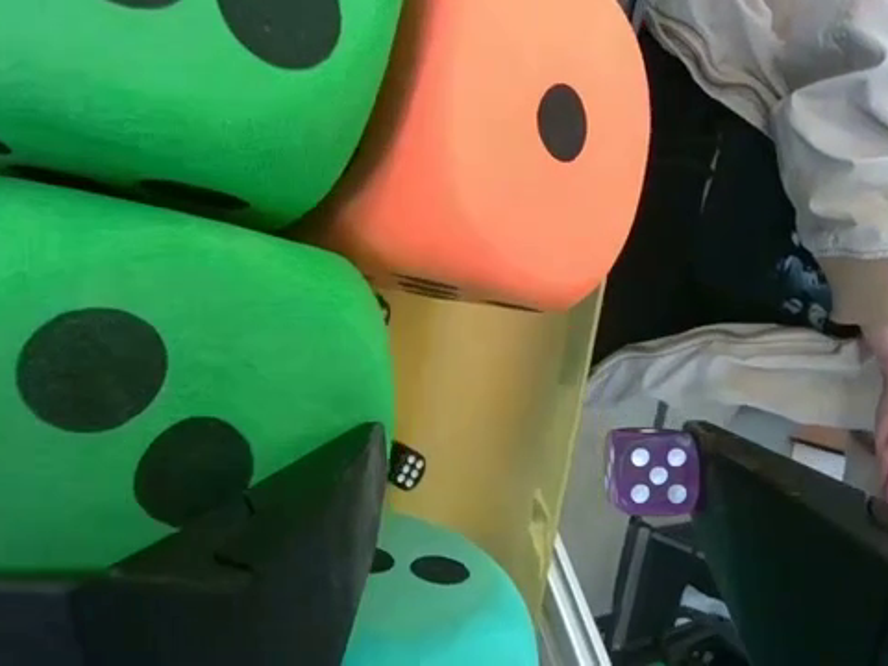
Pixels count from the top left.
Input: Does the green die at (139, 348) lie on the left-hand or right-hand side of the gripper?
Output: left
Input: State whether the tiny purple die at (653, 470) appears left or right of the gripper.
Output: right
